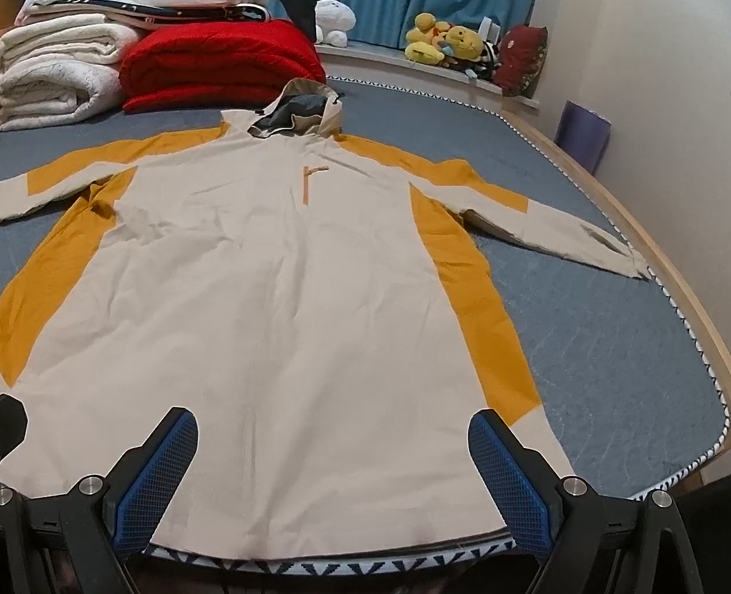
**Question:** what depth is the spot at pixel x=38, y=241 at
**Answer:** 0.339 m

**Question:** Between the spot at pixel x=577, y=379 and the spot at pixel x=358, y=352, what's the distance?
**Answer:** 0.273 m

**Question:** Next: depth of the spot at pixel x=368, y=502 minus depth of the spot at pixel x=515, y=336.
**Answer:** -0.138 m

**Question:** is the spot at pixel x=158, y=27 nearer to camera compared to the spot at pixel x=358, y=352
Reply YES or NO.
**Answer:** NO

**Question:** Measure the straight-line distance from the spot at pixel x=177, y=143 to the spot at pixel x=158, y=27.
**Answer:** 0.522 m

